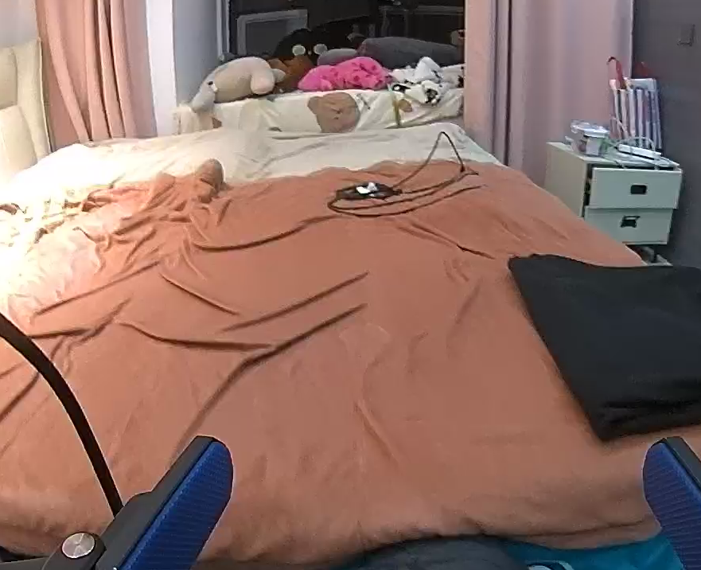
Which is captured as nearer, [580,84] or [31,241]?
[31,241]

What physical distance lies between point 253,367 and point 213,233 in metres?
0.30

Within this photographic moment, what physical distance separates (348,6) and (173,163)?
857 millimetres

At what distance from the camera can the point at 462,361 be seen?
327 millimetres

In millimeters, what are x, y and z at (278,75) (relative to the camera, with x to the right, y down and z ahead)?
(-225, -596, 1355)

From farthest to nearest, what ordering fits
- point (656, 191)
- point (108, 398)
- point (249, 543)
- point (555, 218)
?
1. point (656, 191)
2. point (555, 218)
3. point (108, 398)
4. point (249, 543)

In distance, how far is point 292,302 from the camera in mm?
426

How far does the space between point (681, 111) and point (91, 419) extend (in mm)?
1250

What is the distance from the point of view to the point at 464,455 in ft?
0.84

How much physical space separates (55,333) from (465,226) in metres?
0.45

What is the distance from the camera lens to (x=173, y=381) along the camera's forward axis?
1.095ft

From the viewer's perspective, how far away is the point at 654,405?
0.24m

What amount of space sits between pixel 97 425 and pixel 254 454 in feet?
0.38

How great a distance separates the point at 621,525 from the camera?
0.24 m

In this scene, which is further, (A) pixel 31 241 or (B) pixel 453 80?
(B) pixel 453 80

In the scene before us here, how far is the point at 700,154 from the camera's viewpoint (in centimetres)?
90.8

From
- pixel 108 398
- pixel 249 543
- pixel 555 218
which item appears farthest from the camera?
pixel 555 218

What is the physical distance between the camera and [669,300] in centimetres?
33.3

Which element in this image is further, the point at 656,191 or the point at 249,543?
the point at 656,191

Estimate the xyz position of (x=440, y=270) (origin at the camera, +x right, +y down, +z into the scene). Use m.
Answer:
(0.081, -0.014, 0.455)

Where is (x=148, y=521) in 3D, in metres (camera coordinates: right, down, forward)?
(-0.040, 0.044, 0.084)

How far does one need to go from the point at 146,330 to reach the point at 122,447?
14.3 centimetres

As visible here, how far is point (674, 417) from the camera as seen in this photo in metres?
0.24
